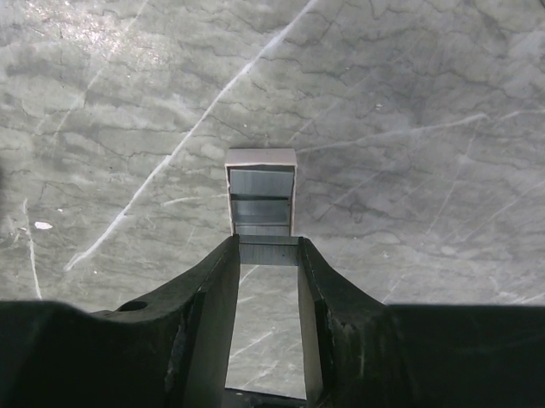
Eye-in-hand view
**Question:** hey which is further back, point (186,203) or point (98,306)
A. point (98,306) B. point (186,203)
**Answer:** A. point (98,306)

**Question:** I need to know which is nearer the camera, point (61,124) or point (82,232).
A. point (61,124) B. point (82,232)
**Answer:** A. point (61,124)

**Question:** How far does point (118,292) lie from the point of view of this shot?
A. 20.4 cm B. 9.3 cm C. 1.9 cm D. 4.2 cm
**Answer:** A. 20.4 cm

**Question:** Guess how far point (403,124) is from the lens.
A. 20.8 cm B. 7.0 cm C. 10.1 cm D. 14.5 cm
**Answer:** D. 14.5 cm

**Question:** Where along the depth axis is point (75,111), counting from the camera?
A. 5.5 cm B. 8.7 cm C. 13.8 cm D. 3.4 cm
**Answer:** C. 13.8 cm

